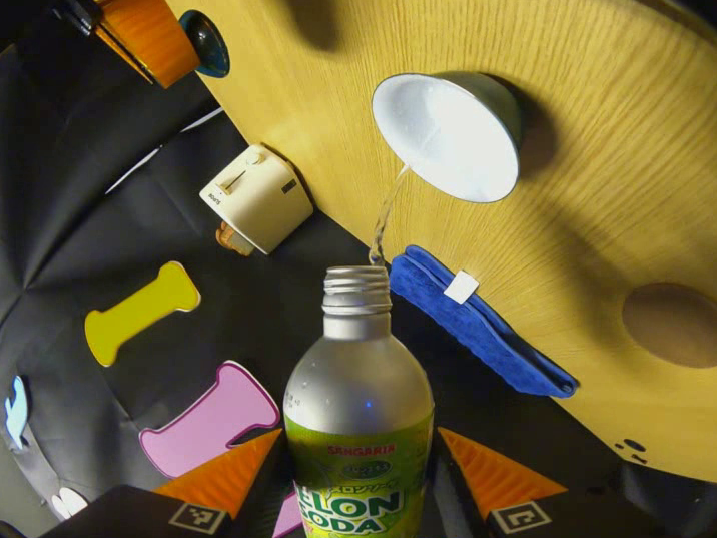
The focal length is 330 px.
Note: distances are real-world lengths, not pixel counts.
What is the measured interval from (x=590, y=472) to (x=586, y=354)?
13.27 inches

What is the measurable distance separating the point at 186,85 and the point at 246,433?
80.0 cm

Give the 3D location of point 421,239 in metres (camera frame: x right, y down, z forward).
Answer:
(0.080, -0.043, 0.402)

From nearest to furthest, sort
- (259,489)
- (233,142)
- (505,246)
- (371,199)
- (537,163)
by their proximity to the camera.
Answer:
(259,489)
(537,163)
(505,246)
(371,199)
(233,142)

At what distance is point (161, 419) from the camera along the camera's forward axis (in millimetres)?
434

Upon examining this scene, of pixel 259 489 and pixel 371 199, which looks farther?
pixel 371 199

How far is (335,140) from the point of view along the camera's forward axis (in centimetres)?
34.7

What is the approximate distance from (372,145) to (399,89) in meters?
0.187

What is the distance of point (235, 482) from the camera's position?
0.080 meters

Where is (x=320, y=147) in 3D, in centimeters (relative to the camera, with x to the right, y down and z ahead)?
(-4.9, -18.4, 39.7)

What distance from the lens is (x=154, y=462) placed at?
0.383m

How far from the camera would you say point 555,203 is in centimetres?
17.3

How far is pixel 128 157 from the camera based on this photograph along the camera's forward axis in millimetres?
621

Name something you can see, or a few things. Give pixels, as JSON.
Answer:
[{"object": "water bottle", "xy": [357, 427]}]

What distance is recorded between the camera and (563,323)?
267 mm

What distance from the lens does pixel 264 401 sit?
1.470ft

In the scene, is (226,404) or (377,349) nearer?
(377,349)

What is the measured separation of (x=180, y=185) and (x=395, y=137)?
2.411ft
